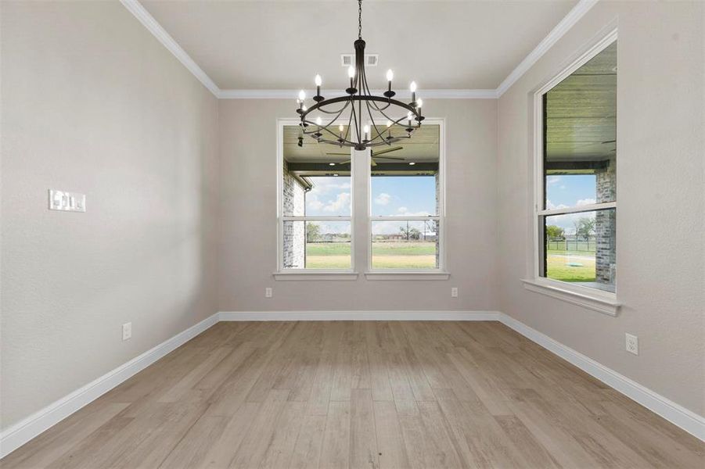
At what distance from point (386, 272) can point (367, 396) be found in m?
2.13

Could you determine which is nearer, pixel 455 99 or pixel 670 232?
pixel 670 232

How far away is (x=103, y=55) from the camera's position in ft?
7.45

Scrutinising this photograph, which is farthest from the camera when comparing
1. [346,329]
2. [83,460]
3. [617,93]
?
[346,329]

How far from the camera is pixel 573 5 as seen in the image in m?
2.59

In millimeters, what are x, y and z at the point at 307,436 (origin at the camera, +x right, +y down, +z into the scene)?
(-242, 1096, 1752)

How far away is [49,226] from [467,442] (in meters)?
2.61

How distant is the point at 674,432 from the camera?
5.84 feet

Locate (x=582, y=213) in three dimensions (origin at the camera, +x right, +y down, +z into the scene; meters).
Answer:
(1.97, -0.18, 2.77)

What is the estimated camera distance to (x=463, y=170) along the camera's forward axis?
4.17m

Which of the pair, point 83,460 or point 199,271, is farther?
point 199,271

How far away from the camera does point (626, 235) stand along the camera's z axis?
2.23 meters

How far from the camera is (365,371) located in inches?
102

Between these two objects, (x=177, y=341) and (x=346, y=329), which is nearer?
(x=177, y=341)

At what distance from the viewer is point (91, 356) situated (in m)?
2.15

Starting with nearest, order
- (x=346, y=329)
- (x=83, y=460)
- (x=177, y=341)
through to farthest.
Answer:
(x=83, y=460) < (x=177, y=341) < (x=346, y=329)

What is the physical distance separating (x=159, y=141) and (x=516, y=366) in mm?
3682

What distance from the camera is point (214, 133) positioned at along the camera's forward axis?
4023mm

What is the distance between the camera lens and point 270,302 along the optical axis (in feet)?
13.7

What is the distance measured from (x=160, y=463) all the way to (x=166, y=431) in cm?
27

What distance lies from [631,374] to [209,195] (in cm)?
423

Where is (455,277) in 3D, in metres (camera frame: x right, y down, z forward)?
(1.34, 0.55, 4.18)

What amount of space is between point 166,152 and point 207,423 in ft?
7.82
